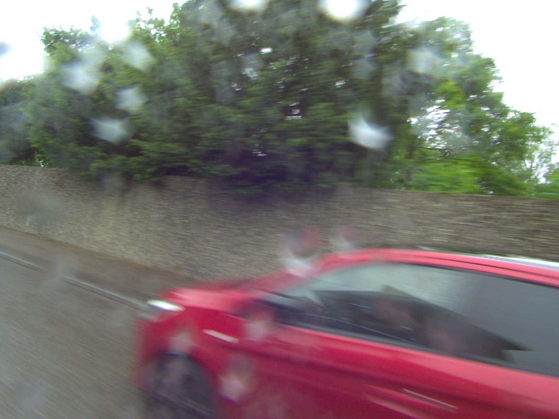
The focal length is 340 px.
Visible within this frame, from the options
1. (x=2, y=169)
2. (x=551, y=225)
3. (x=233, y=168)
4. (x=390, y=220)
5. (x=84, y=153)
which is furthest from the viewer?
(x=2, y=169)

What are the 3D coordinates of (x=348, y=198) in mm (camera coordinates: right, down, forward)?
(1210, -177, 6129)

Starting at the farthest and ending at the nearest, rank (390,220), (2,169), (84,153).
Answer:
(2,169), (84,153), (390,220)

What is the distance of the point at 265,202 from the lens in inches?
273

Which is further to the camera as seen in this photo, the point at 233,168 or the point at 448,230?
the point at 233,168

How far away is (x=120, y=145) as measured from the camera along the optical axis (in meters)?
8.86

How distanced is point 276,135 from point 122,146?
5844 millimetres

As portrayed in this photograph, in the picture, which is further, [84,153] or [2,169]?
[2,169]

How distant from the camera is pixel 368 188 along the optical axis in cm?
701

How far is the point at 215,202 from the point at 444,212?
4.46 m

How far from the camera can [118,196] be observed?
359 inches

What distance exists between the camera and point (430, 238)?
541 cm

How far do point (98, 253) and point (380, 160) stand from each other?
7.53 metres

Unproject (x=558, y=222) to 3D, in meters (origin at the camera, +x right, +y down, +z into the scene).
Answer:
(3.68, 0.17, 4.72)

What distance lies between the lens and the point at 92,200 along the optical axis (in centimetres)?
962

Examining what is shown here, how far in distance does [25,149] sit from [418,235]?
1621cm

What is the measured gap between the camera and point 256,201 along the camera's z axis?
704 cm

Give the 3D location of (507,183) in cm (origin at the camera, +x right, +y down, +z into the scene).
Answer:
(804, -88, 1264)

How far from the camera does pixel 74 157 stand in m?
8.49

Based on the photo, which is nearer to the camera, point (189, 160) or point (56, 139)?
point (189, 160)

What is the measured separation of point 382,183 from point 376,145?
673mm

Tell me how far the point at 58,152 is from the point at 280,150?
20.6ft

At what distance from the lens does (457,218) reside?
529 cm
